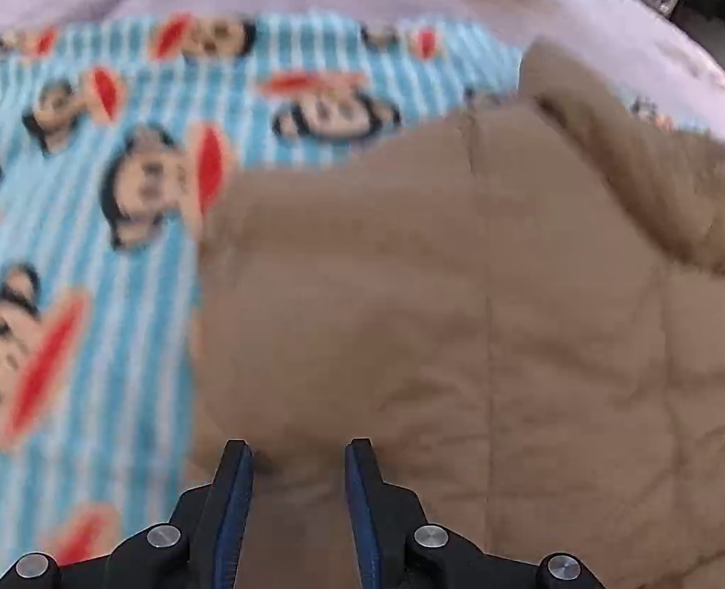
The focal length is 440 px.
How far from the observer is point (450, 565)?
64mm

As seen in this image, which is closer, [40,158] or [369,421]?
[369,421]

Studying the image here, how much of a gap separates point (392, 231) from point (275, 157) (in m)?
0.101

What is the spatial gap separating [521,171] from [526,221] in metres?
0.034

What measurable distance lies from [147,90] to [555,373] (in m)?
0.261

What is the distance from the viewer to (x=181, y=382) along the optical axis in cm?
15.8

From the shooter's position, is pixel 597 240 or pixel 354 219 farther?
pixel 597 240

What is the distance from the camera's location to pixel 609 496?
0.404 ft

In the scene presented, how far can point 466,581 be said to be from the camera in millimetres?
60

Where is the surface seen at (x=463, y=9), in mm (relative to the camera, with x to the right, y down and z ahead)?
(114, -293, 376)

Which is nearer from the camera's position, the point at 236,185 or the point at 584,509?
the point at 584,509

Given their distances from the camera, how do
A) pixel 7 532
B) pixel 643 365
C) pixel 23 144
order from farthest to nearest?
pixel 23 144 → pixel 643 365 → pixel 7 532

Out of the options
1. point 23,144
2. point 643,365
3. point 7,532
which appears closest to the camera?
point 7,532

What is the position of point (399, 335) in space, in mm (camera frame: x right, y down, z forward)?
(11, 12, 133)

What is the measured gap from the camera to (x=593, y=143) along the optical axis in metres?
0.209

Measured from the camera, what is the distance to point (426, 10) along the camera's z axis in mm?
352

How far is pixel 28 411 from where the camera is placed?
0.133 m

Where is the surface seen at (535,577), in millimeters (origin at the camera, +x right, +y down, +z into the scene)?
(35, 51, 66)

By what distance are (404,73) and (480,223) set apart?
0.169 metres

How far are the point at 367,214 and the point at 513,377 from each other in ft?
0.240

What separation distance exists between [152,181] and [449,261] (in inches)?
5.88

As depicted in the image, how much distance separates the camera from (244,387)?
0.121 metres

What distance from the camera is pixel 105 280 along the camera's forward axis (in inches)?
6.71
